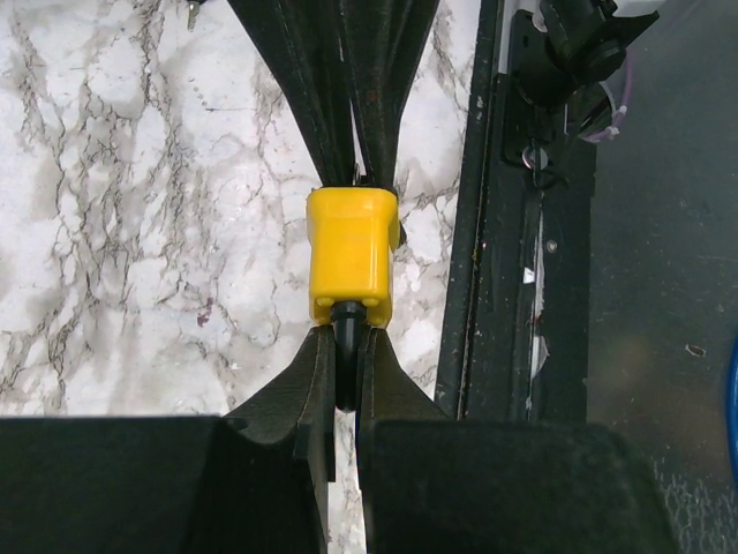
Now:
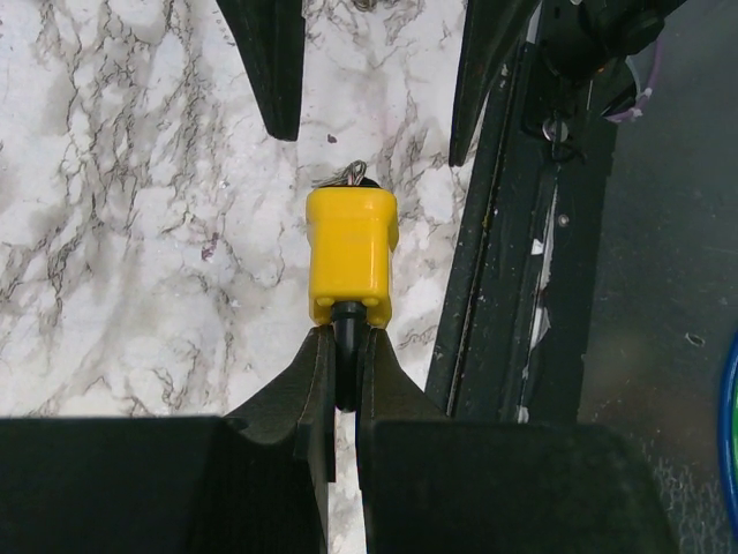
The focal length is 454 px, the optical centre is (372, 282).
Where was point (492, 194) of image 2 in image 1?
[479, 227]
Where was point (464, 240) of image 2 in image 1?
[455, 276]
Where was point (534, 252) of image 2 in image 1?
[526, 280]
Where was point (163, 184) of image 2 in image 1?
[154, 255]
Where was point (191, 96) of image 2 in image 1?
[175, 165]
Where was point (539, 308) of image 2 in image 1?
[536, 337]
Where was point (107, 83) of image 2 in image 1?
[92, 162]
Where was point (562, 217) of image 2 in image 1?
[550, 243]
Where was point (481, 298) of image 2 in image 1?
[477, 333]
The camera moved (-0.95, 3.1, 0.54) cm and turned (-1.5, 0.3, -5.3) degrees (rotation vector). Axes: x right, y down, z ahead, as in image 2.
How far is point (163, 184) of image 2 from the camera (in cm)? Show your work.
In image 1: (154, 255)
Lens distortion: small
With the camera's turn undone = (154, 255) rotated by (1.5, -0.3, 5.3) degrees = (155, 223)
Disparity in y = 223 - 184 = 39 px
Pixels from centre = 223 - 282 = -59 px
Depth = (focal length * move down - pixels from centre * move ahead) / disparity = (454 * 3.1 - (-59) * 0.54) / 39 = (1407.4 - (-31.86)) / 39 = 1439.26 / 39 = 36.9 cm
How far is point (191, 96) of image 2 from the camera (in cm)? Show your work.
In image 1: (175, 165)
Lens distortion: small
With the camera's turn undone = (175, 165) rotated by (1.5, -0.3, 5.3) degrees = (183, 134)
Disparity in y = 134 - 96 = 38 px
Pixels from centre = 134 - 282 = -148 px
Depth = (focal length * move down - pixels from centre * move ahead) / disparity = (454 * 3.1 - (-148) * 0.54) / 38 = (1407.4 - (-79.92)) / 38 = 1487.32 / 38 = 39.1 cm
